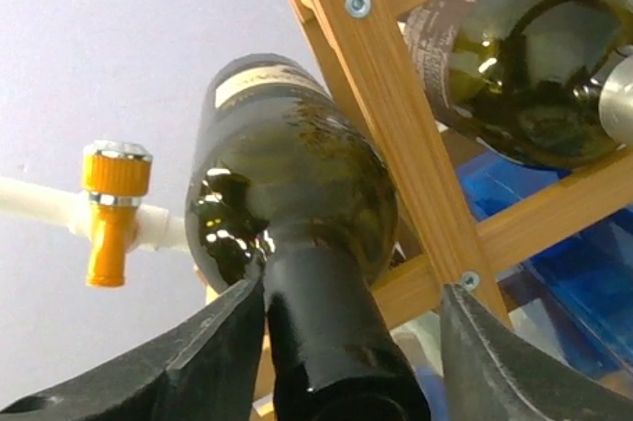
- If you're looking at the green white-labelled bottle located at (547, 81) in the image and want to look at the orange valve next, which way do you shift your gaze, right or left?
- Left.
- Suppose you skip the orange valve except when it is nearer the camera than the green white-labelled bottle located at (547, 81). Do you skip the orange valve?
- Yes.
- From the camera's perspective, if the gripper moves sideways to knock the green white-labelled bottle located at (547, 81) aside, is the gripper side farthest from the green white-labelled bottle located at (547, 81) its right or left?
- Left.
- If the camera image were mistakenly flipped horizontally, would the orange valve appear to the right or left of the gripper?
- Right.
